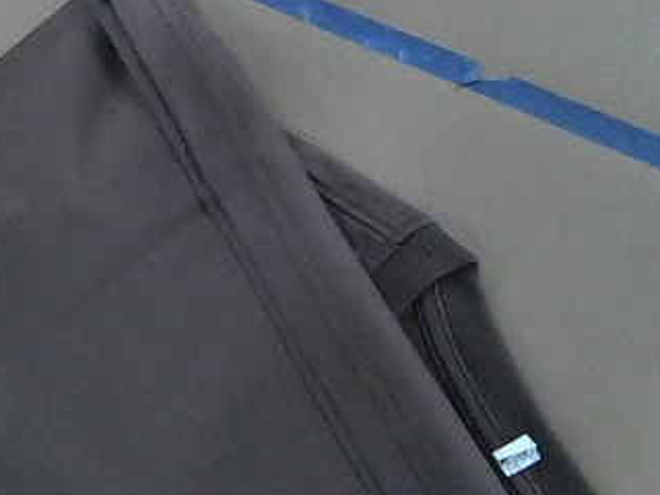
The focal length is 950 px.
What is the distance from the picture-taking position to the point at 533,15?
1.089 feet

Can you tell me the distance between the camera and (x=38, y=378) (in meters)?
0.35

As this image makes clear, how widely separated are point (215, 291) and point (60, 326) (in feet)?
0.20

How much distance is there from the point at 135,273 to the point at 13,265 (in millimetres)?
50

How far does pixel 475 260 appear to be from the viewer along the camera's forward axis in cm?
32.8

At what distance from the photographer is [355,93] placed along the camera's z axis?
34.1cm

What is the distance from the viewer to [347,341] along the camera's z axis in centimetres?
33.2

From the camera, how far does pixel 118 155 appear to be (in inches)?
13.89

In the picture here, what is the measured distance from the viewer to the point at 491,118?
33.1 centimetres

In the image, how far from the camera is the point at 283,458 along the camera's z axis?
33.4cm

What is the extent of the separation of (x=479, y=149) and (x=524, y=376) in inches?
3.04

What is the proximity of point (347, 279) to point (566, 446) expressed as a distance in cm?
8.9

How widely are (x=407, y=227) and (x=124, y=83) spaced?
0.12 meters

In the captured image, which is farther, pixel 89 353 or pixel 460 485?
pixel 89 353

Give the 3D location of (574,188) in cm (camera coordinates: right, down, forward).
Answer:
(8.0, -2.0, 32.6)

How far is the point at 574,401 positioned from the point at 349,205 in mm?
98

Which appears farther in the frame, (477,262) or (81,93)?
(81,93)

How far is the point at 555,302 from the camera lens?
32.5 centimetres

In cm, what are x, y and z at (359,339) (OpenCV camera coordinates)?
(1.0, 3.1, 33.1)

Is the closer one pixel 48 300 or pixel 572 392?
pixel 572 392

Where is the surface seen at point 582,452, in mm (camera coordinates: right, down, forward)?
(81, 66, 322)
